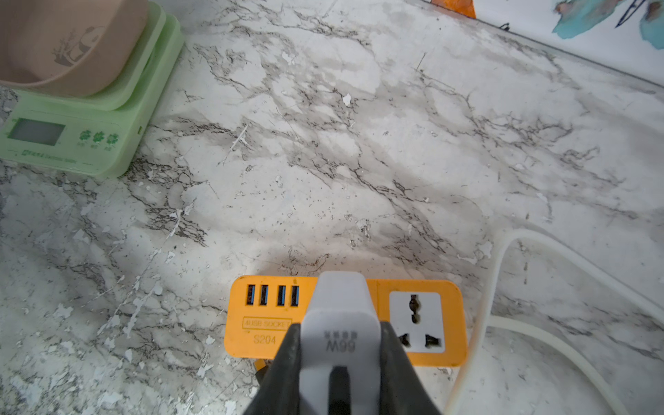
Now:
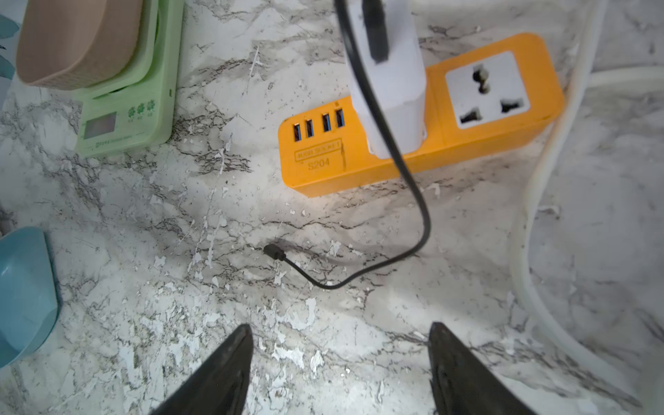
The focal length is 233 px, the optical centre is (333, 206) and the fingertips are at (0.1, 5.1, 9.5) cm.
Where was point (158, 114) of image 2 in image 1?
[118, 153]
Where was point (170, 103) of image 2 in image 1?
[136, 141]
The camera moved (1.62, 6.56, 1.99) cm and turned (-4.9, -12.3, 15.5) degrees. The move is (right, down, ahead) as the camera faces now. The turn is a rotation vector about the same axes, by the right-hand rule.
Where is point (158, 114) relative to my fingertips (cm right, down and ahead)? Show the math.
In image 1: (118, 153)
Lens distortion: small
With the camera's turn undone = (118, 153) rotated by (4.9, 12.3, -15.5) degrees = (187, 187)
Disparity in y = 187 - 114 = 73 px
Pixels from centre = 187 - 206 = -19 px
Depth = (focal length * move down - pixels from centre * move ahead) / disparity = (233 * 6.56 - (-19) * 1.99) / 73 = (1528.48 - (-37.81)) / 73 = 1566.29 / 73 = 21.5 cm
Right of the camera: about -16.2 cm
Down from the camera: about -7.9 cm
Offset = (right, down, depth) - fingertips = (-16.2, -7.9, 21.5) - (0.1, 5.1, 9.5) = (-16.3, -13.0, 12.0) cm
Between the fingers? no
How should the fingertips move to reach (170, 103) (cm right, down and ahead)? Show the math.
In image 1: (136, 141)
Lens distortion: small
With the camera's turn undone = (136, 141) rotated by (4.9, 12.3, -15.5) degrees = (196, 173)
Disparity in y = 173 - 103 = 70 px
Pixels from centre = 173 - 206 = -33 px
Depth = (focal length * move down - pixels from centre * move ahead) / disparity = (233 * 6.56 - (-33) * 1.99) / 70 = (1528.48 - (-65.67)) / 70 = 1594.15 / 70 = 22.8 cm
Right of the camera: about -16.0 cm
Down from the camera: about -9.4 cm
Offset = (right, down, depth) - fingertips = (-16.0, -9.4, 22.8) - (0.1, 5.1, 9.5) = (-16.1, -14.5, 13.3) cm
Between the fingers? no
